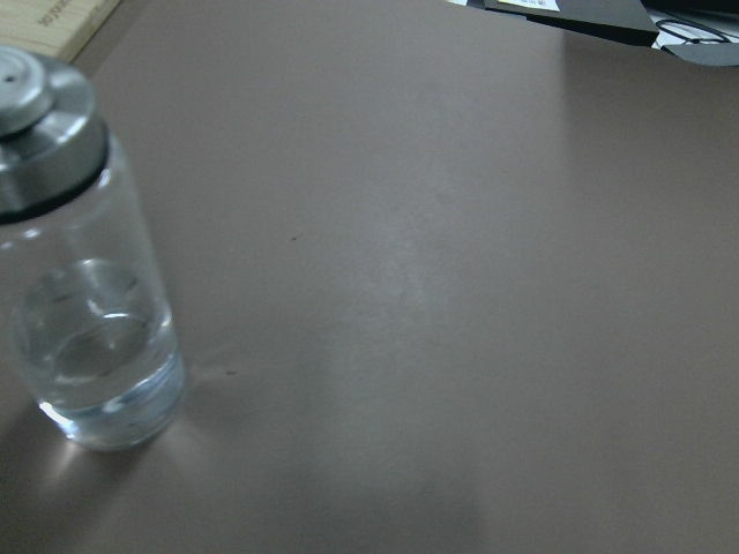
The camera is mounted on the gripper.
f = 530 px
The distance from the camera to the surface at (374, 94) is 43.2 centimeters.
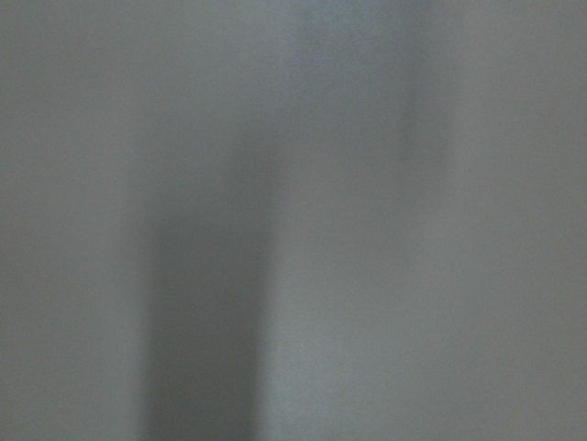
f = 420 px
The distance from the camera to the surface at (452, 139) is 33.3 centimeters.
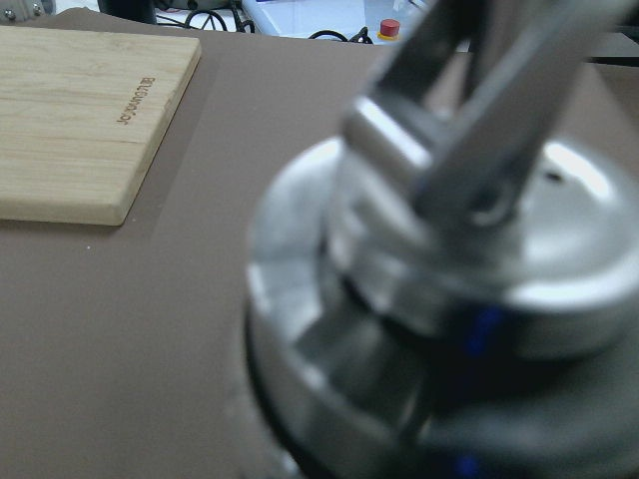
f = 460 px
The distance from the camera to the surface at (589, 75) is 46.5 centimeters.
